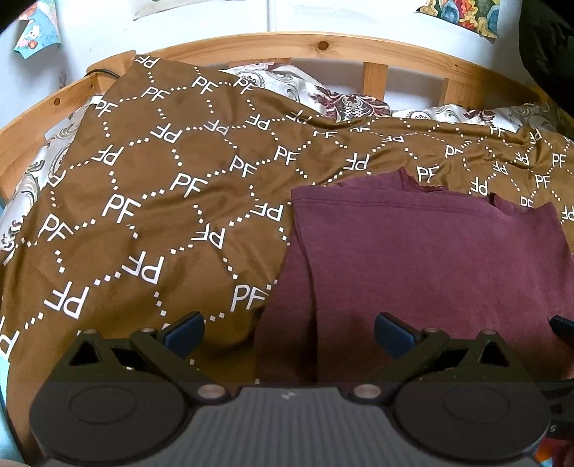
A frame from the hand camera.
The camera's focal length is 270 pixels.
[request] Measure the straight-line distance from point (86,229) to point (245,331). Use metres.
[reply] 0.171
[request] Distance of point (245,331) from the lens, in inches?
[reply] 8.1
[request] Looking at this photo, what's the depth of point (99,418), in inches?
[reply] 1.5
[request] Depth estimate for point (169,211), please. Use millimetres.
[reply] 238
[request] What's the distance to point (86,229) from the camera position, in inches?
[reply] 7.4
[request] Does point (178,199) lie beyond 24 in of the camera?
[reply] Nope.
